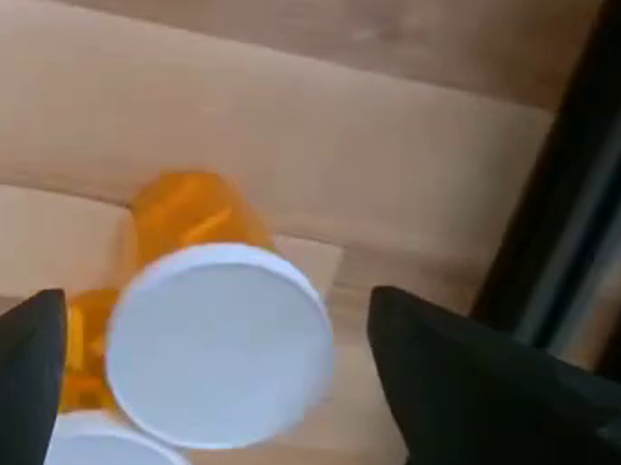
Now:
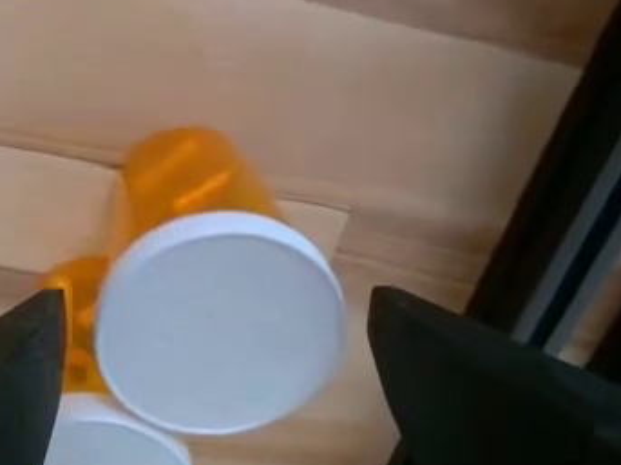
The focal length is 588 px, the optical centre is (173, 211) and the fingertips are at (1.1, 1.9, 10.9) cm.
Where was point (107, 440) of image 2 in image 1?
[113, 452]
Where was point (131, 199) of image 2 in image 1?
[139, 235]
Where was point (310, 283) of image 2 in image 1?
[301, 310]
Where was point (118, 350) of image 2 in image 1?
[126, 368]
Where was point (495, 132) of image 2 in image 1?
[478, 173]
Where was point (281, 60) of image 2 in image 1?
[276, 109]
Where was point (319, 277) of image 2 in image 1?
[309, 305]
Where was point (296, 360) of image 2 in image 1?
[287, 373]
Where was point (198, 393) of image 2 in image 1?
[198, 404]
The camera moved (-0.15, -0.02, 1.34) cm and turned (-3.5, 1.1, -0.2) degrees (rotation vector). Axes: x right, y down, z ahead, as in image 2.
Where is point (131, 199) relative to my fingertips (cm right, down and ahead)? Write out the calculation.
Match in image 1: (139, 235)
Lens distortion: small
With the camera's turn undone = (139, 235) rotated by (3.5, -1.1, 0.2) degrees = (128, 199)
Disparity in x = 128 - 131 = -3 px, too small to triangulate
Depth by eye ≈ 15.0 cm
Right of the camera = (x - centre x) * depth / focal length = (131 - 173) * 15.0 / 588 = -1.1 cm
Down from the camera = (y - centre y) * depth / focal length = (199 - 211) * 15.0 / 588 = -0.3 cm
Offset = (right, down, depth) - fingertips = (-1.1, -0.3, 15.0) - (1.1, 1.9, 10.9) = (-2.2, -2.2, 4.1) cm
Would closing now pinch that exact spot? no
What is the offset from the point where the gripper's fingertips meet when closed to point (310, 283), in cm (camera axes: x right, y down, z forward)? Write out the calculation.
Match in image 1: (301, 310)
Lens distortion: small
With the camera's turn undone = (301, 310) rotated by (3.5, -1.1, 0.2) degrees = (288, 273)
Disparity in x = 288 - 310 = -22 px
Pixels from centre = 288 - 173 = 115 px
Depth = (focal length * move right - pixels from centre * move ahead) / disparity = (588 * (-0.15) - 115 * 1.34) / (-22) = (-88.2 - 154.1) / (-22) = -242.3 / (-22) = 11.0 cm
Right of the camera = (x - centre x) * depth / focal length = (310 - 173) * 11.0 / 588 = 2.6 cm
Down from the camera = (y - centre y) * depth / focal length = (283 - 211) * 11.0 / 588 = 1.3 cm
Offset = (right, down, depth) - fingertips = (2.6, 1.3, 11.0) - (1.1, 1.9, 10.9) = (1.5, -0.6, 0.1) cm
Would closing now pinch that exact spot? yes
